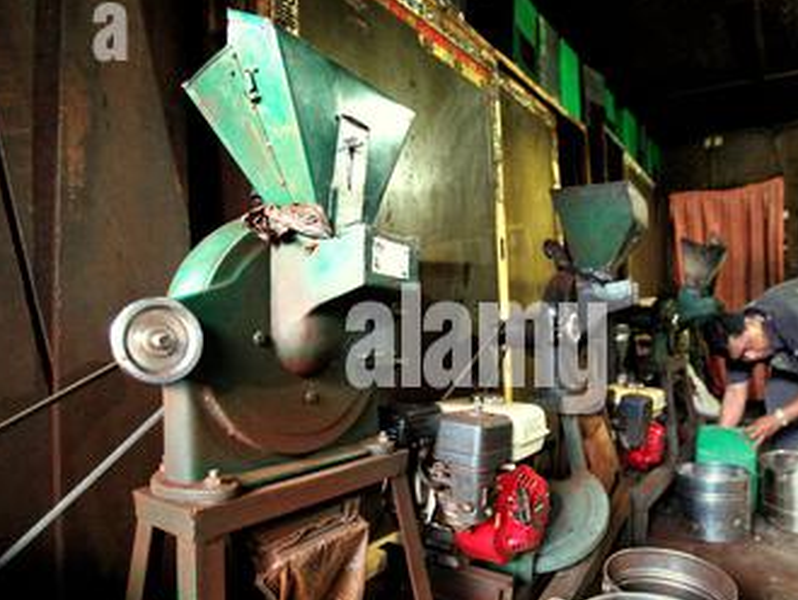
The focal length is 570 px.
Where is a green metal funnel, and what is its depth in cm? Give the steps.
Position in the image: (298, 117)
Edge pixels: (214, 56), (385, 185)
Size in pixels = sqrt((385 - 214)^2 + (185 - 56)^2) = 214 px
Physical size: about 44.8 cm
Distance from the camera = focal length * physical size / size in pixels = 570 * 44.8 / 214 = 119.3 cm
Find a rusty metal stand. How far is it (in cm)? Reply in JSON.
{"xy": [211, 579], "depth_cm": 105.1}
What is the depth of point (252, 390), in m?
1.185
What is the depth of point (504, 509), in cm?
169.7
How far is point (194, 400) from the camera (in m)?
1.092
